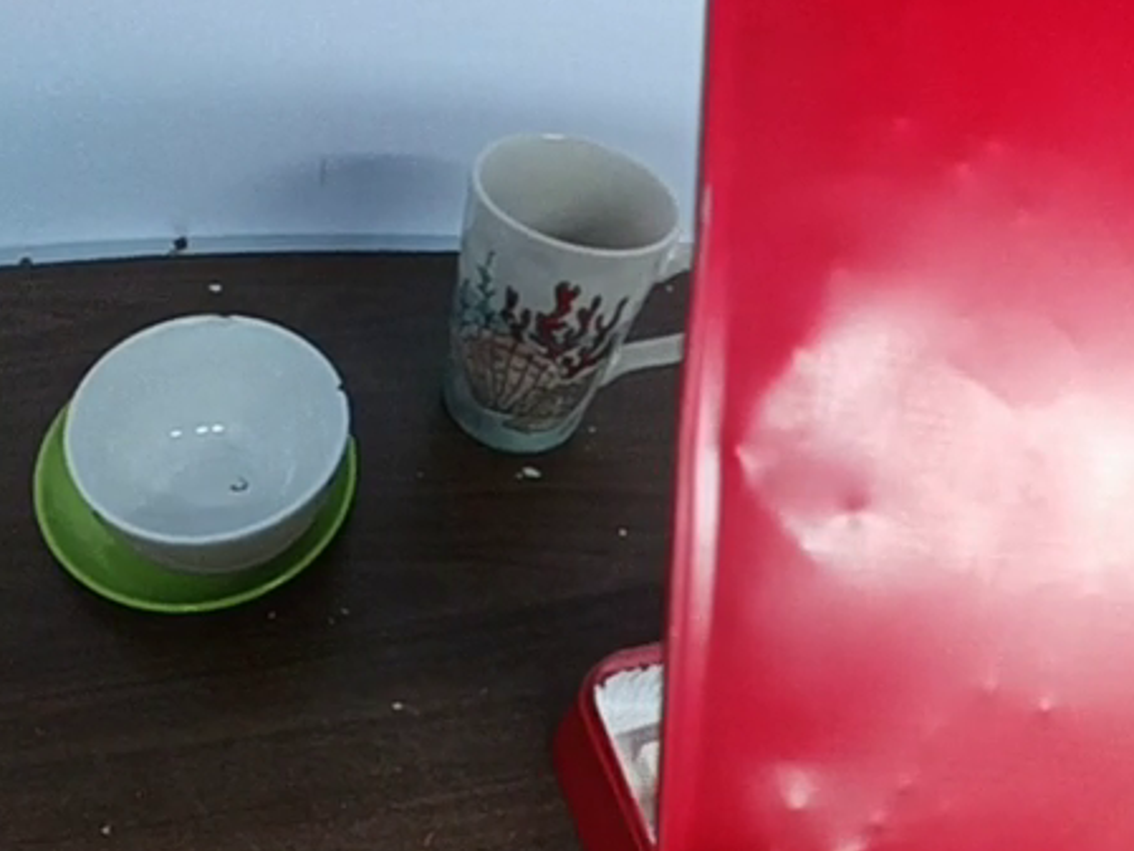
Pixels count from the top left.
Verify: width of the mug > 200 millimeters? Write 1 for yes and 0 for no. -> 0
